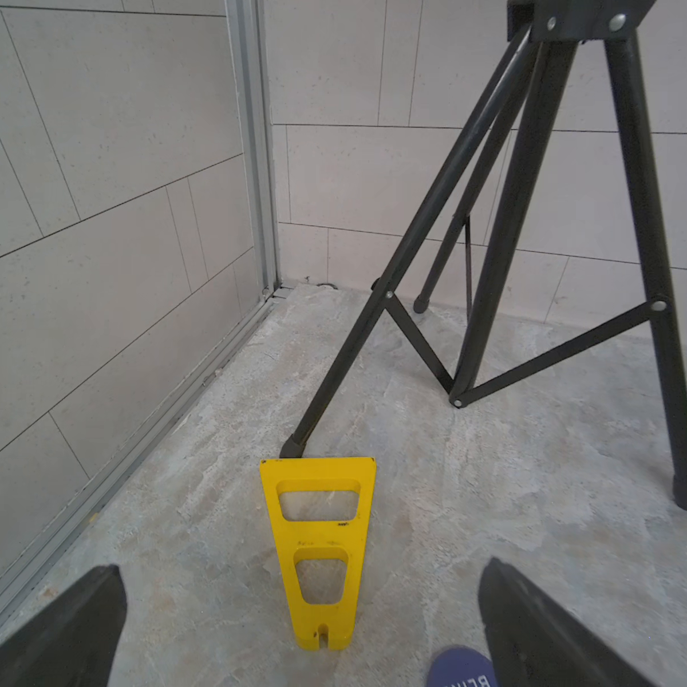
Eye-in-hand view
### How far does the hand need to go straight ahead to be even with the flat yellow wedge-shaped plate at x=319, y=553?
Roughly 4.6 inches

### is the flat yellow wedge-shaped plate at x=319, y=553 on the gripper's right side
Yes

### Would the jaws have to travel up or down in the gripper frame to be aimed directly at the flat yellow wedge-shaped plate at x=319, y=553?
Down

